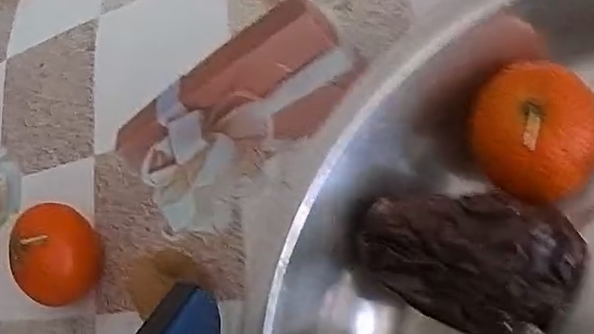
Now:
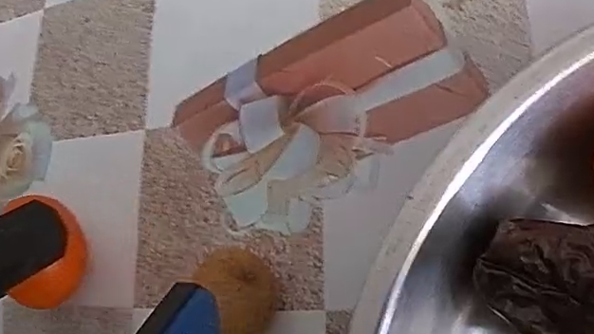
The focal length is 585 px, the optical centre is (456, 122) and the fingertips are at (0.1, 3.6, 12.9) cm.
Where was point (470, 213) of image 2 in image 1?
[346, 194]
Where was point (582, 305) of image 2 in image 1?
[450, 270]
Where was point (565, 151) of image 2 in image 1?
[443, 126]
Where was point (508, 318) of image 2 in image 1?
[393, 289]
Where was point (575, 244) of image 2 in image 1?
[439, 213]
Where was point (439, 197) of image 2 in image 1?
[311, 183]
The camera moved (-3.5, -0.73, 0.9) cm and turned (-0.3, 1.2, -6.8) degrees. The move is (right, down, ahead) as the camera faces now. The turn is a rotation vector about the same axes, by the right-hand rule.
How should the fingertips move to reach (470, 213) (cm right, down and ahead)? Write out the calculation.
In image 1: (346, 194)
Lens distortion: small
With the camera's turn undone = (346, 194) rotated by (0.3, -1.2, 6.8) degrees = (326, 177)
Parallax in x = 326 − 470 = -144 px
Pixels from centre = 326 − 456 = -130 px
Depth = (focal length × move right − pixels from centre × move ahead) ÷ parallax = (585 × (-3.5) − (-130) × 0.9) ÷ (-144) = (-2047.5 − (-117)) ÷ (-144) = -1930.5 ÷ (-144) = 13.4 cm
Right of the camera = (x − centre x) × depth ÷ focal length = (470 − 456) × 13.4 ÷ 585 = 0.3 cm
Down from the camera = (y − centre y) × depth ÷ focal length = (213 − 122) × 13.4 ÷ 585 = 2.1 cm
From the fingertips = (right, down, depth) − fingertips = (0.3, 2.1, 13.4) − (0.1, 3.6, 12.9) = (0.2, -1.5, 0.5) cm
If I closed now, would that point be between the fingertips? maybe
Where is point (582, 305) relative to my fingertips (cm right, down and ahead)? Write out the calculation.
In image 1: (450, 270)
Lens distortion: small
With the camera's turn undone = (450, 270) rotated by (0.3, -1.2, 6.8) degrees = (420, 264)
Parallax in x = 420 − 582 = -162 px
Pixels from centre = 420 − 456 = -36 px
Depth = (focal length × move right − pixels from centre × move ahead) ÷ parallax = (585 × (-3.5) − (-36) × 0.9) ÷ (-162) = (-2047.5 − (-32.4)) ÷ (-162) = -2015.1 ÷ (-162) = 12.4 cm
Right of the camera ≈ 2.8 cm
Down from the camera ≈ 4.1 cm
From the fingertips = (right, down, depth) − fingertips = (2.8, 4.1, 12.4) − (0.1, 3.6, 12.9) = (2.7, 0.5, -0.5) cm
If I closed now, would that point be between the fingertips? maybe
